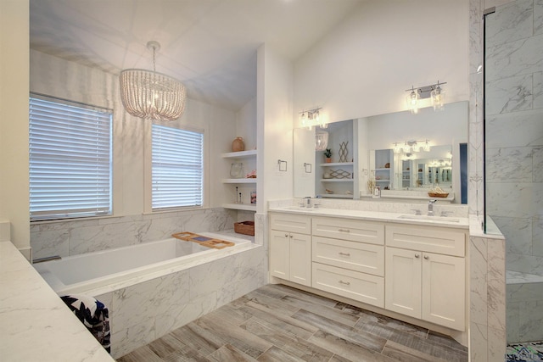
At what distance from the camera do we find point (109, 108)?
2918 millimetres

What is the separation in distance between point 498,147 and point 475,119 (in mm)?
312

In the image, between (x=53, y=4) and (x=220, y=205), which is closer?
(x=53, y=4)

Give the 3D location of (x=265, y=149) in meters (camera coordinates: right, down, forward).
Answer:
(-0.07, -0.38, 3.09)

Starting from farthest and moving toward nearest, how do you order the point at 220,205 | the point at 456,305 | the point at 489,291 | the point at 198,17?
1. the point at 220,205
2. the point at 198,17
3. the point at 456,305
4. the point at 489,291

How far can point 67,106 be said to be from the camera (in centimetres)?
267

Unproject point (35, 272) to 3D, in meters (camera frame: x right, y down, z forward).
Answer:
(-0.92, 0.36, 1.00)

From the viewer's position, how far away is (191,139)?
12.5ft

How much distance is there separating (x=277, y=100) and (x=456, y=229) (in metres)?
2.34

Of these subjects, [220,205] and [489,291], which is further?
[220,205]

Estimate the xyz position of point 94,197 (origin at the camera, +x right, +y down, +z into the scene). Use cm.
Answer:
(-195, 18, 283)

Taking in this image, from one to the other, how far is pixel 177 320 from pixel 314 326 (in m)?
1.16

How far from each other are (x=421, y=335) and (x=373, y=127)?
2.03 m

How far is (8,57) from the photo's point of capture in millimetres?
1444

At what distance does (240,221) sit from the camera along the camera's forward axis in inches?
169

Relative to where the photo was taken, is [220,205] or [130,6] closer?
[130,6]

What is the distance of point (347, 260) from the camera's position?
2557 millimetres

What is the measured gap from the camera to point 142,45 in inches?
103

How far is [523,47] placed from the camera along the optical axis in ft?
6.88

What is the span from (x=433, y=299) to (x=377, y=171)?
4.40ft

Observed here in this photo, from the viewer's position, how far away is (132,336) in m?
1.89

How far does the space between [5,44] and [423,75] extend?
128 inches

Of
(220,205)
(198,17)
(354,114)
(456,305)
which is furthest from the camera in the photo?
(220,205)
